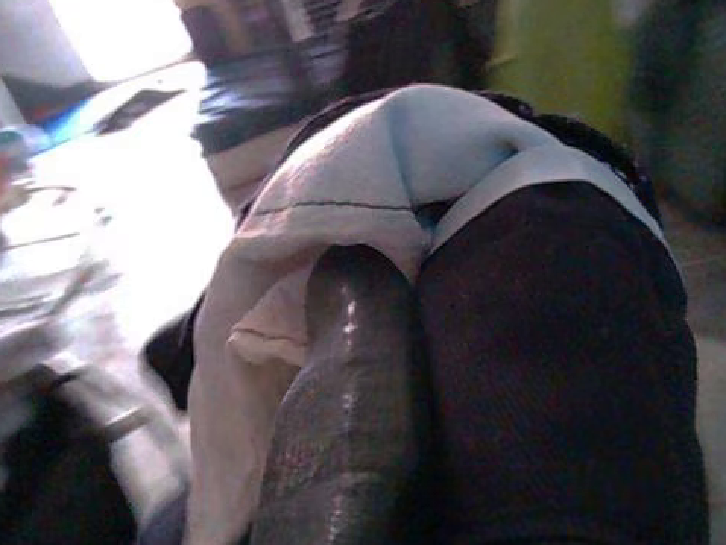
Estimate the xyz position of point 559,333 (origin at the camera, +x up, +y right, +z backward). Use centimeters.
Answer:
(-0.6, 2.0, -6.2)

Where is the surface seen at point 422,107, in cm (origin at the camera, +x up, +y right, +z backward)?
(2.4, 0.9, -8.8)

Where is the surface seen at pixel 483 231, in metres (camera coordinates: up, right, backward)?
(0.005, 0.015, -0.077)

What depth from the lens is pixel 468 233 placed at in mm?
79

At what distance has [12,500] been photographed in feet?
1.16

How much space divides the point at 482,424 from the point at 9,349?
396 millimetres

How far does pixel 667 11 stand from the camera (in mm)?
905

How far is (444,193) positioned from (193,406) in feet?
0.18

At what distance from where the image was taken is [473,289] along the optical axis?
7.1 cm

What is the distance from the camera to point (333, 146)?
0.08 m

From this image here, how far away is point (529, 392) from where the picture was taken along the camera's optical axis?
0.06 m

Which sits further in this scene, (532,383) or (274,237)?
(274,237)

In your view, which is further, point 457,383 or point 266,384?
point 266,384

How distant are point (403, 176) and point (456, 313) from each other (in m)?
0.02

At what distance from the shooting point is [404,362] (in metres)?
0.07

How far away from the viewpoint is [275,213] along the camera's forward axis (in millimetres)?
84

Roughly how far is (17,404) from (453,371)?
1.309ft

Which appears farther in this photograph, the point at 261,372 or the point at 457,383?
the point at 261,372

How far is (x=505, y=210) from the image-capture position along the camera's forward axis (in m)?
0.08

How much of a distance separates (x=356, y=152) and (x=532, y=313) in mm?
34
